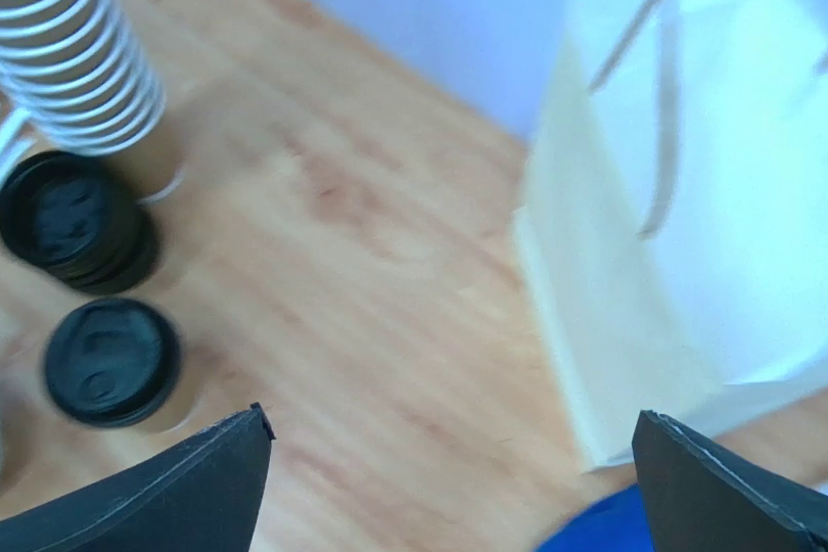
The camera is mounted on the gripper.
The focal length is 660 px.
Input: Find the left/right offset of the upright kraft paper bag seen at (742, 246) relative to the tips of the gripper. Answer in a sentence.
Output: Measured sideways from the fingers, the position of the upright kraft paper bag seen at (742, 246) is 5.1 inches to the right.
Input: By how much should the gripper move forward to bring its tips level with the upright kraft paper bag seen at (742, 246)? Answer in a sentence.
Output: The approach depth from the fingertips to the upright kraft paper bag seen at (742, 246) is about 5.5 inches.
